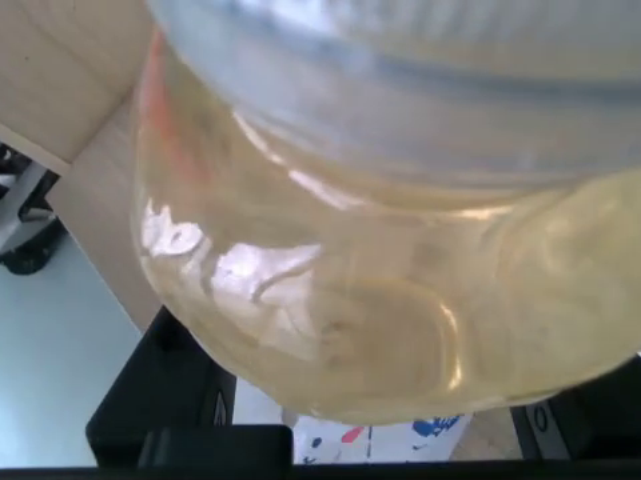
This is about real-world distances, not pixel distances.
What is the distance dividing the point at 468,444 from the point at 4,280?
1.823m

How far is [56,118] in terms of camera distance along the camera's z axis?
0.571 metres

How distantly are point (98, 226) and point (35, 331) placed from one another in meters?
1.176

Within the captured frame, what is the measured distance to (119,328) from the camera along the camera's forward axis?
4.276ft

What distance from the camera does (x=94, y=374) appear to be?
126.6 cm

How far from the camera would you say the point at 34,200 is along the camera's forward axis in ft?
4.839

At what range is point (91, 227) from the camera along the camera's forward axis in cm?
51.9

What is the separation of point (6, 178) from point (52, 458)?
100.6 cm

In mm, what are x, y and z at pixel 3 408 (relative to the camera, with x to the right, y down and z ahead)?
(-970, 518, 1331)

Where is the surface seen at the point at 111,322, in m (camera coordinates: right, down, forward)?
(-0.635, 0.250, 1.329)

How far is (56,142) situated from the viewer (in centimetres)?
58.7

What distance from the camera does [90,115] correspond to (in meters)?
0.594

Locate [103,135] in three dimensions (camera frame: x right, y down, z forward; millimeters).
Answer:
(-294, -142, 591)

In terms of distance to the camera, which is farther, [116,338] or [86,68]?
[116,338]

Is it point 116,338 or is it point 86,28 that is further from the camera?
point 116,338

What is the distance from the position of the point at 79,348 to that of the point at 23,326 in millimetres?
296

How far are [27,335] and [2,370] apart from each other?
0.416 ft

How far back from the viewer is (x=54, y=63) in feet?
1.761

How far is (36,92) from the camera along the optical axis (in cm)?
54.2

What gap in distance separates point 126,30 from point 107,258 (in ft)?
0.997
